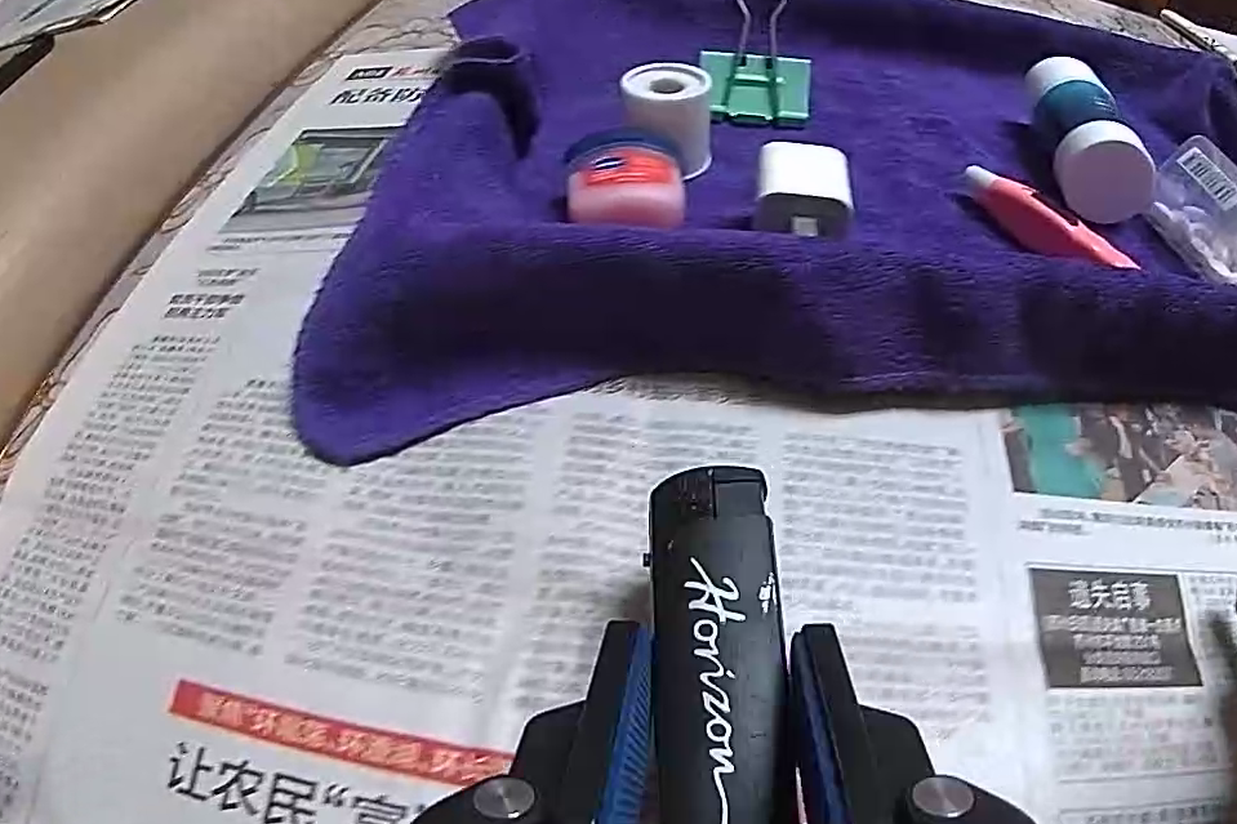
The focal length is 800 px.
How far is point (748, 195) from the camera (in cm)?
24.3
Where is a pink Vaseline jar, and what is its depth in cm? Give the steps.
Pixel: (618, 176)
Edges: (568, 177), (680, 177)
Apparent size = 680 - 568 = 112 px
Actual size ≈ 3.2 cm
Depth = focal length * actual size / apparent size = 800 * 3.2 / 112 = 22.9 cm
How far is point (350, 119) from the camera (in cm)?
27.9
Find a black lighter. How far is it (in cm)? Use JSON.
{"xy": [719, 653], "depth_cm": 11.7}
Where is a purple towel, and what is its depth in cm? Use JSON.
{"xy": [461, 303], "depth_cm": 17.4}
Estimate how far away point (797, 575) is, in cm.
16.3
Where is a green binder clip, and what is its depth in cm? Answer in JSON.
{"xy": [747, 88], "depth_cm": 27.0}
